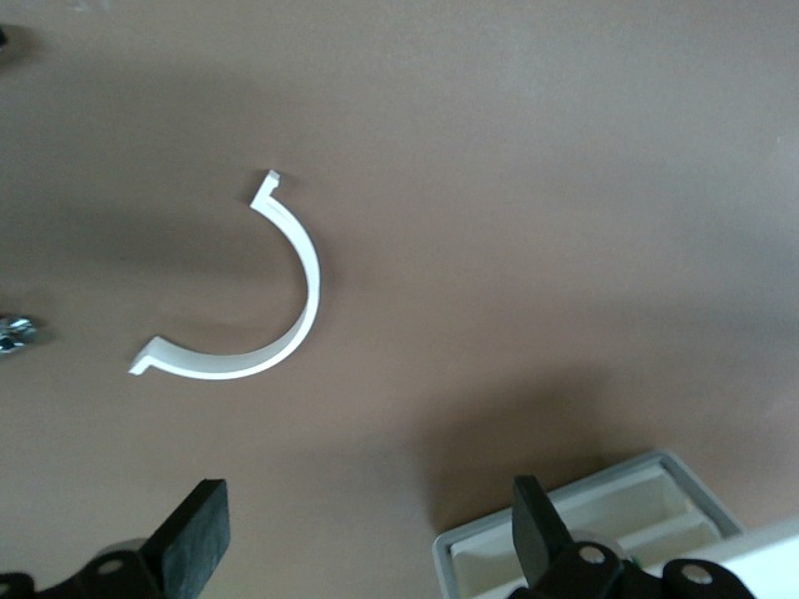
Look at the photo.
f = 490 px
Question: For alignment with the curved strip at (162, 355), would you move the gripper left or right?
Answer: left

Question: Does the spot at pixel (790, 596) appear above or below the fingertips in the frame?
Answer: below

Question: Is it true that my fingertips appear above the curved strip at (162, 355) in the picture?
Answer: no

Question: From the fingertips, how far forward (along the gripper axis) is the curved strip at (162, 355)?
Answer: 0.220 m

